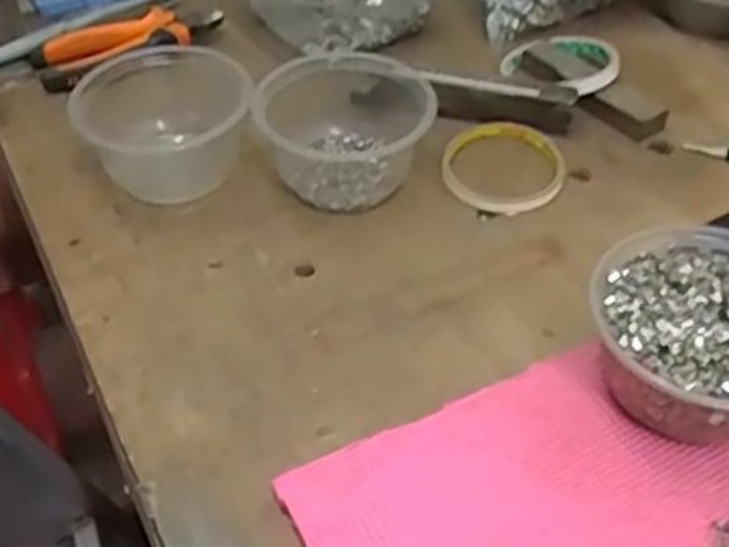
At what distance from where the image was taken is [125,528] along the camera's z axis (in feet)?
3.737

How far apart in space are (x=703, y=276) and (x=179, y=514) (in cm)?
29.2

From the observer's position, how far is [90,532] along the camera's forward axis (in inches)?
40.50

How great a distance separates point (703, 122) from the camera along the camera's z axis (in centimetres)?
66.1

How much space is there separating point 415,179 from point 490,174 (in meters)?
0.052

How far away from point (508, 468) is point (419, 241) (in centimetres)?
17.9

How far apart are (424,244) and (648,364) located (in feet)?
0.622

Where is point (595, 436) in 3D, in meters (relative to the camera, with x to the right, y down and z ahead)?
(0.116, 0.082, 0.461)

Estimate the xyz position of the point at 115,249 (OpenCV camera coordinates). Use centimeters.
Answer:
(-15.7, -1.5, 57.1)

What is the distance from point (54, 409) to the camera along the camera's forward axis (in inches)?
56.58

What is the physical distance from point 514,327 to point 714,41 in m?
0.360

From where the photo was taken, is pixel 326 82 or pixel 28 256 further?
pixel 28 256

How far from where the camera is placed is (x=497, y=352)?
50.9 cm

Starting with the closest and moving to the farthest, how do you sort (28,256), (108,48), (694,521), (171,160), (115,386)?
(694,521)
(115,386)
(171,160)
(108,48)
(28,256)

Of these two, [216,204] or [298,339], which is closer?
[298,339]

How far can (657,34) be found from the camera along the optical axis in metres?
0.757

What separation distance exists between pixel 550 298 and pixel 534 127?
162 millimetres

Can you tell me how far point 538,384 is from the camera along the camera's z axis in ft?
1.588

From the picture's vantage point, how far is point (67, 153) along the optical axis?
61.5 cm

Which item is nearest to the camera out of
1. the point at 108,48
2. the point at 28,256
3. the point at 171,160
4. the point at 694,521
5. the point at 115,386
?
the point at 694,521

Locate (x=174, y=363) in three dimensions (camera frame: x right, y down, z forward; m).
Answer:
(-0.107, 0.050, 0.508)

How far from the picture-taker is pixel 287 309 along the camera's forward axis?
53.2 cm

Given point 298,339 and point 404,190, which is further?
point 404,190
